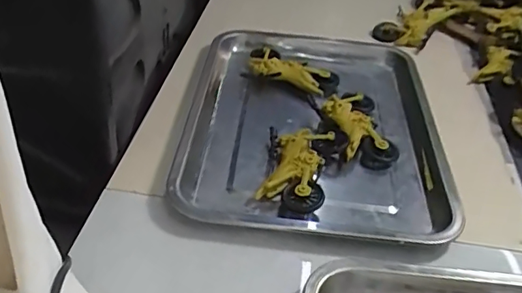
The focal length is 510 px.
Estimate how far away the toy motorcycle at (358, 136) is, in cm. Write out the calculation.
Edges: (335, 93), (375, 170)
True span ≈ 9.3 cm
Apparent span = sqrt((375 - 335)^2 + (170 - 93)^2) = 87 px
Depth = focal length * true span / apparent span = 510 * 9.3 / 87 = 54.5 cm
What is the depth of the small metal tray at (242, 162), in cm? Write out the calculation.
Edges: (167, 180), (462, 208)
True span ≈ 32.1 cm
Apparent span = sqrt((462 - 167)^2 + (208 - 180)^2) = 296 px
Depth = focal length * true span / apparent span = 510 * 32.1 / 296 = 55.3 cm
